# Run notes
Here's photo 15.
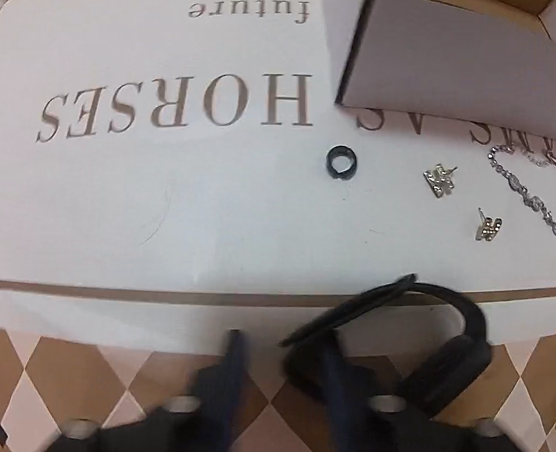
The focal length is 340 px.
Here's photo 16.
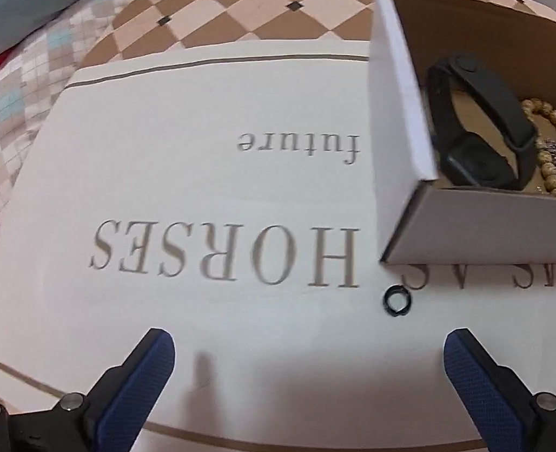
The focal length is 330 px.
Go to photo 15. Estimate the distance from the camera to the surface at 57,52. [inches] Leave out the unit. 6.1
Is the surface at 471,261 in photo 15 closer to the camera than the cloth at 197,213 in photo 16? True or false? true
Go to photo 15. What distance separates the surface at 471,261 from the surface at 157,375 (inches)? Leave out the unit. 5.6
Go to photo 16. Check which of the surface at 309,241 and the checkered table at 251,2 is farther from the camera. checkered table at 251,2
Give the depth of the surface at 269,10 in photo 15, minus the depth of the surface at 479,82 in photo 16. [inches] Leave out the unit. 1.8
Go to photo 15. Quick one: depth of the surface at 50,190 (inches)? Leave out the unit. 5.4
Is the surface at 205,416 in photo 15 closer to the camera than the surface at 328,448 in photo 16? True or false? true
